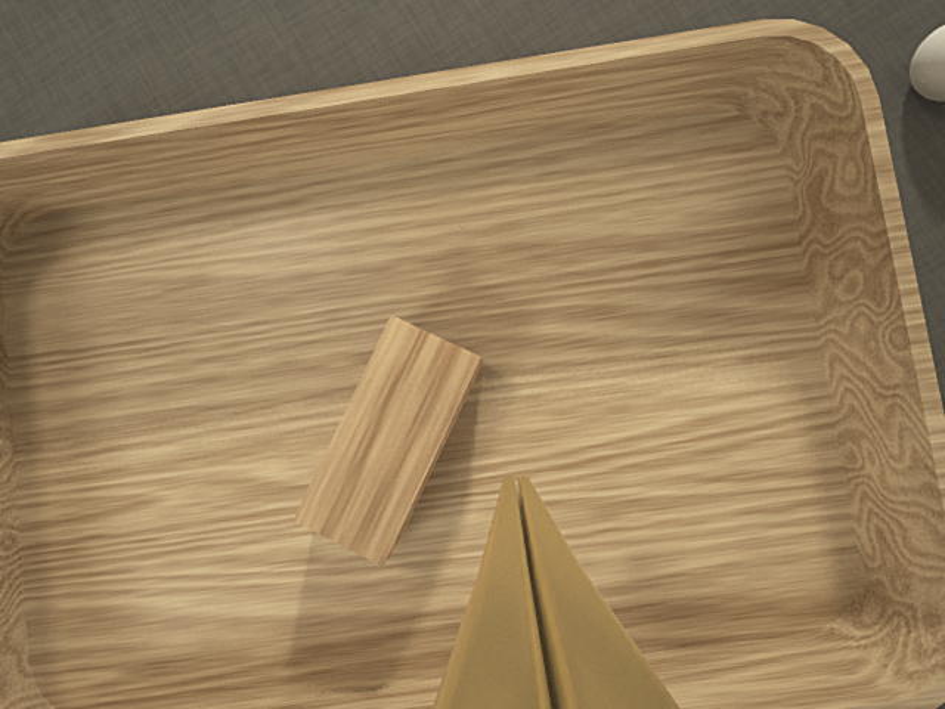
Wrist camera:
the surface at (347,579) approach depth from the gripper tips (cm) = 5
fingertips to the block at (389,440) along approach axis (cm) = 4
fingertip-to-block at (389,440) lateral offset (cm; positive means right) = -4
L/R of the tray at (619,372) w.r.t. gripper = right
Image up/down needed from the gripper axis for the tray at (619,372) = up
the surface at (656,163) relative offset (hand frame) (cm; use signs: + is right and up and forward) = (6, 9, 9)
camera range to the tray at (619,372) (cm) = 19
